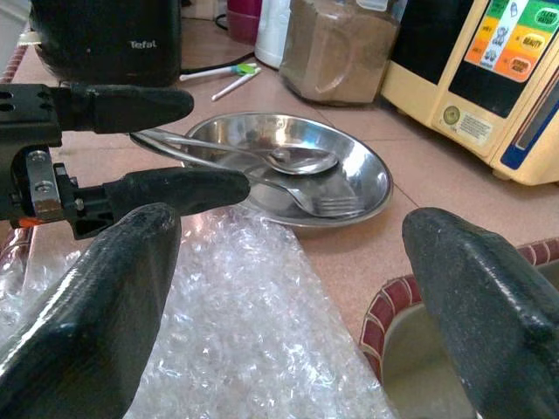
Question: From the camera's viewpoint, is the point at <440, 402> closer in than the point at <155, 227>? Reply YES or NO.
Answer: NO.

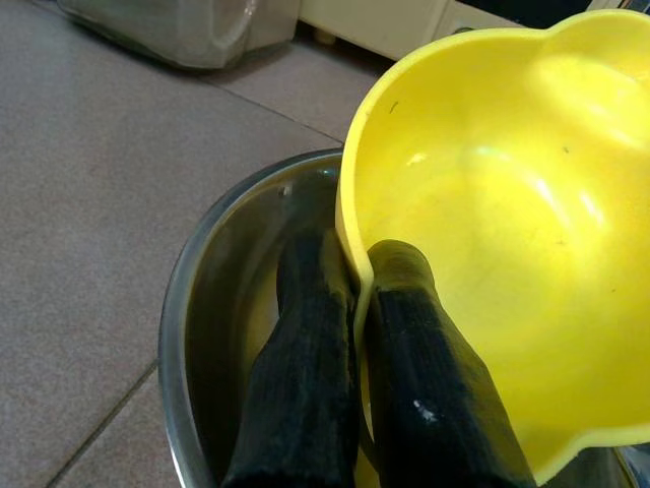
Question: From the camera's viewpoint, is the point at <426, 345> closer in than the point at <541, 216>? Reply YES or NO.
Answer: YES.

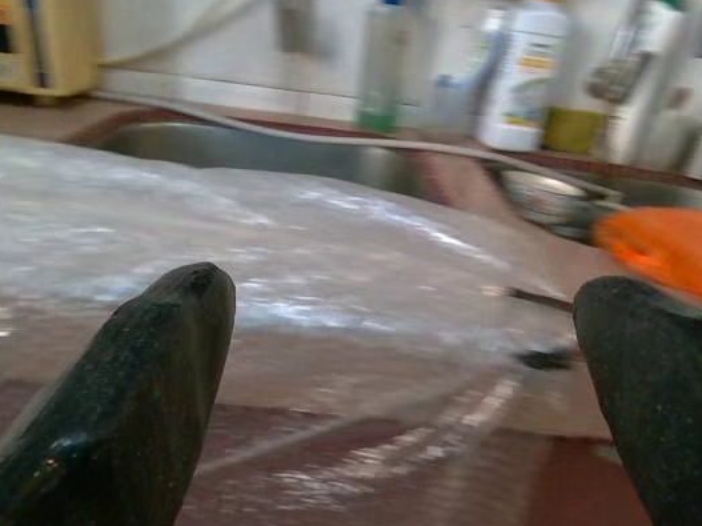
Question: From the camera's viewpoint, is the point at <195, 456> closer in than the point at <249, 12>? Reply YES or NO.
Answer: YES.

